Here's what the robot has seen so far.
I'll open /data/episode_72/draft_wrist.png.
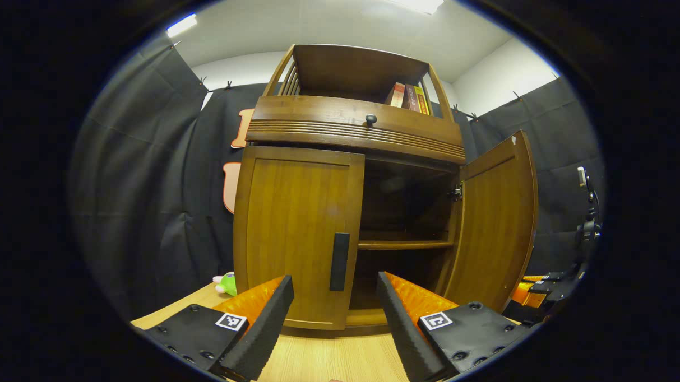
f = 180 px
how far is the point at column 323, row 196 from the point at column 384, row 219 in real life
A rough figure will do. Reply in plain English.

The distance is about 0.45 meters.

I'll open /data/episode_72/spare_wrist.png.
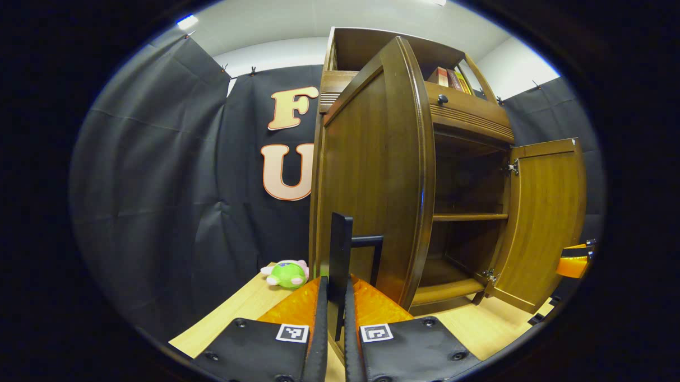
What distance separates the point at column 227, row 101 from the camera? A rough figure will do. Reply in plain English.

Roughly 0.85 meters.

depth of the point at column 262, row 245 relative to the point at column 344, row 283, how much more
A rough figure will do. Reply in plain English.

That's about 0.86 meters.

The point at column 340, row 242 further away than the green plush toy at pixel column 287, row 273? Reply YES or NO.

NO.

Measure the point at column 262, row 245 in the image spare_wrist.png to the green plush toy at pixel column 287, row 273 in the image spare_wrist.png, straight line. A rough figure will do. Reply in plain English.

0.48 meters or so.

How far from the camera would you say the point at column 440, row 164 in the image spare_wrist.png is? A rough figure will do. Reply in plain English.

The point at column 440, row 164 in the image spare_wrist.png sits about 0.70 meters away.

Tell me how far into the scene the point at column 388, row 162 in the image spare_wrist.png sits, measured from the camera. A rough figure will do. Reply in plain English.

0.14 meters or so.

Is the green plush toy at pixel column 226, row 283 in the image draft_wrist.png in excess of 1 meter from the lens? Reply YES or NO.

NO.

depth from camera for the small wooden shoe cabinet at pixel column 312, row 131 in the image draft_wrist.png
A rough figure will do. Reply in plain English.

Approximately 0.38 meters.

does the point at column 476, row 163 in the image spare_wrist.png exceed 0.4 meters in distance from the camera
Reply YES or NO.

YES.

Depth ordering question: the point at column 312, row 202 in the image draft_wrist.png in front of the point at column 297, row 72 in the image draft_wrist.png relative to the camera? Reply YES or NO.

YES.

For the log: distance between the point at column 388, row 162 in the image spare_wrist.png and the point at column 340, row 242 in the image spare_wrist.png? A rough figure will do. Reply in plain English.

Somewhere around 0.08 meters.

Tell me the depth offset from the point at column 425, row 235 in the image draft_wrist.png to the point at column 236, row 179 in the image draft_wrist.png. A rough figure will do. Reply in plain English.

Roughly 0.31 meters farther from the camera.

